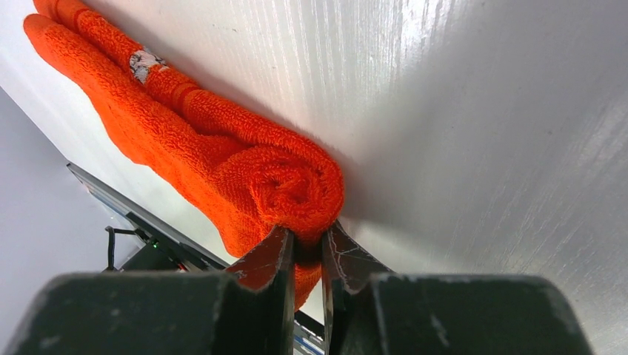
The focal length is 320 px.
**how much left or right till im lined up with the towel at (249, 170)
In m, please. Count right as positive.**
-0.025

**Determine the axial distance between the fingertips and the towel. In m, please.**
0.006

